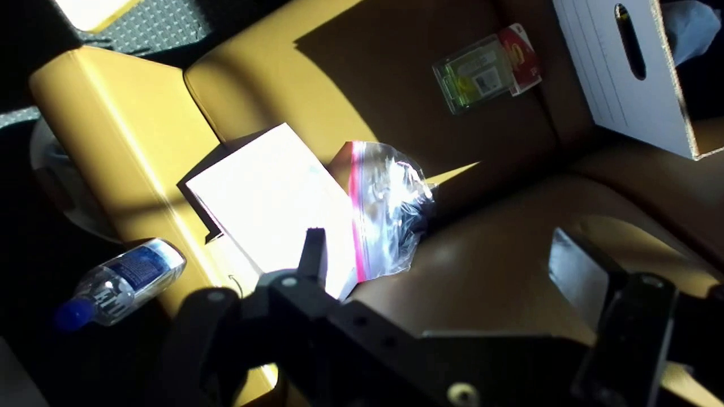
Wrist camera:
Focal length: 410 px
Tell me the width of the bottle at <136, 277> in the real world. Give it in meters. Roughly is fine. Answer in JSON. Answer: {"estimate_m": 0.07}
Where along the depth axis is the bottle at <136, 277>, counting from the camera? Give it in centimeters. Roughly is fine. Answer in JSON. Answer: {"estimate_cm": 49}
